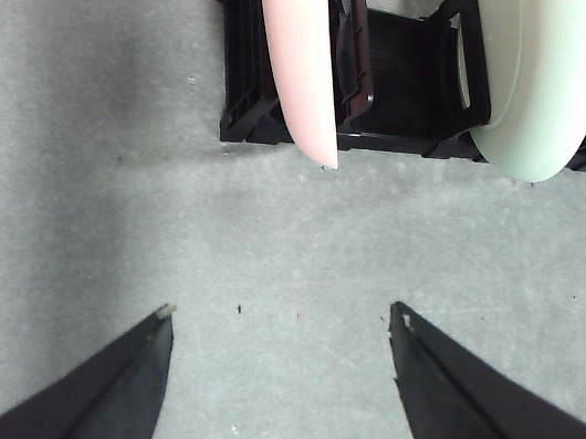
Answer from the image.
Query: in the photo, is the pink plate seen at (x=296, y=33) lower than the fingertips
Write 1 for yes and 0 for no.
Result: 0
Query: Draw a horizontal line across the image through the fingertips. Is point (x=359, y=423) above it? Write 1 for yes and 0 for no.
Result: 0
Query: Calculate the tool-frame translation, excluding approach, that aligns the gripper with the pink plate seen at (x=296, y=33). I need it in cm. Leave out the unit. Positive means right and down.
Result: 0.5, -6.2
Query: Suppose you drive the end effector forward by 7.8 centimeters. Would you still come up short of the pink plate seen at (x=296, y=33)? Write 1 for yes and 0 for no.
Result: 1
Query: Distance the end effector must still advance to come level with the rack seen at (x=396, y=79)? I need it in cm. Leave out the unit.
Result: 31.4
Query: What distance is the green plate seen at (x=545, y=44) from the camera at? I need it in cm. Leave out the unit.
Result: 26.9
